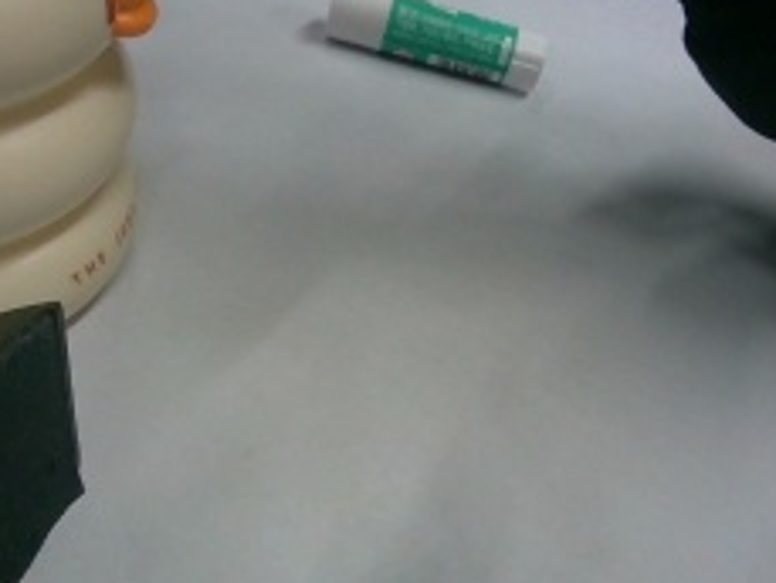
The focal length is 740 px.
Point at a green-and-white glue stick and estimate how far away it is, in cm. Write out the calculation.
Position in the image: (442, 38)
Edge pixels: (331, 7), (543, 66)
Apparent size = √((543 − 331)² + (66 − 7)²) = 220 px
Actual size ≈ 9.6 cm
Depth = focal length × actual size / apparent size = 740 × 9.6 / 220 = 32.3 cm
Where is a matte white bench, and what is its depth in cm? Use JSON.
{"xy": [408, 320], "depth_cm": 22.0}
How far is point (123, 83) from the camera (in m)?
0.169
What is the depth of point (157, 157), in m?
0.247
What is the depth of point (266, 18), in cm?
33.3
